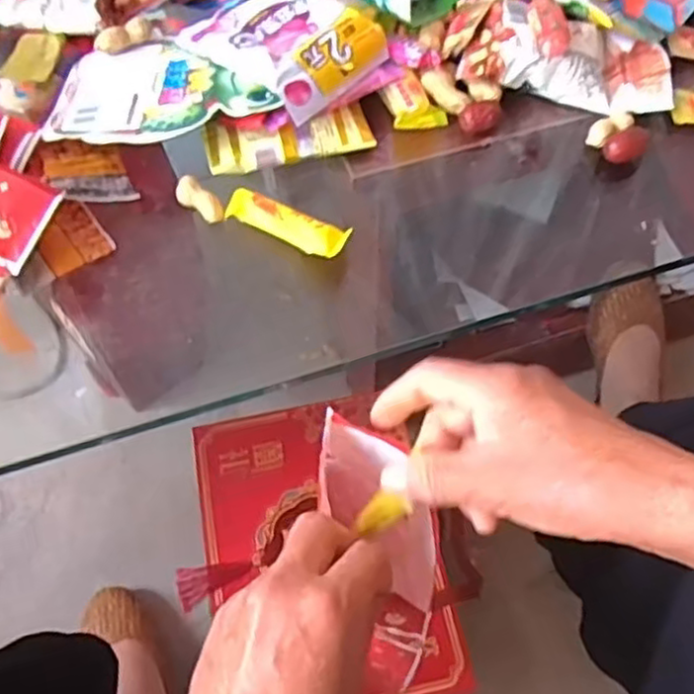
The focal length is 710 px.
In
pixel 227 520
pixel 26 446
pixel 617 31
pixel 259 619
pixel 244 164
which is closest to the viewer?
pixel 259 619

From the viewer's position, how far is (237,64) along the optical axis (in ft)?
1.451

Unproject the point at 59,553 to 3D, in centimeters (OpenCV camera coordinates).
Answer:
(-32.9, 23.6, 81.4)

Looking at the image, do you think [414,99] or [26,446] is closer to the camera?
[414,99]

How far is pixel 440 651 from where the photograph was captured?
1.798 feet

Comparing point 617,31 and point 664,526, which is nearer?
point 664,526

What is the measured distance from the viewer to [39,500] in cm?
83.2

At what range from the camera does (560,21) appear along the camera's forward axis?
17.55 inches

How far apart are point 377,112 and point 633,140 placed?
0.164 metres

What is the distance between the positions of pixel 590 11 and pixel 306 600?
41.5 centimetres

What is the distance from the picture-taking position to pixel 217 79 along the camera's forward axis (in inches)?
17.63

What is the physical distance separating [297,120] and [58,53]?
187 mm

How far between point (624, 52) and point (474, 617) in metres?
0.545

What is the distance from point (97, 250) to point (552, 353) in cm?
56.4

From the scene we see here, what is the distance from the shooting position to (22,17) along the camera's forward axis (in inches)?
19.84

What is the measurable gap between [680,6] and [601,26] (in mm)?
64

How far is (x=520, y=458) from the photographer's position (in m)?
0.287

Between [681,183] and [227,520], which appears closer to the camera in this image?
[227,520]

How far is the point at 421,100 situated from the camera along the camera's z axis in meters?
0.457

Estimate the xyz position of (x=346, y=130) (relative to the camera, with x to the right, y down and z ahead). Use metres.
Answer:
(0.000, -0.138, 0.452)

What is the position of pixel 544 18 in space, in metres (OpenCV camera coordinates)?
(0.125, -0.208, 0.446)

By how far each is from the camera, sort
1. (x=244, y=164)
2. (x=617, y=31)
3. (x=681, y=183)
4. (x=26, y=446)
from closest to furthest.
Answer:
(x=244, y=164)
(x=617, y=31)
(x=681, y=183)
(x=26, y=446)

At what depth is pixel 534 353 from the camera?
32.14 inches
